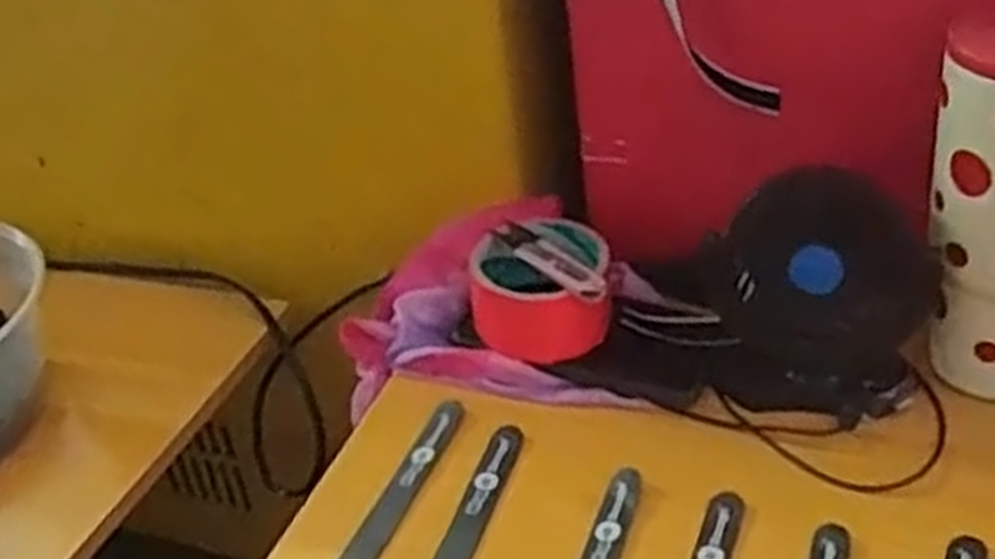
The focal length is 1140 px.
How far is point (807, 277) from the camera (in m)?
0.609
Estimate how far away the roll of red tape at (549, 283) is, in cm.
71.7
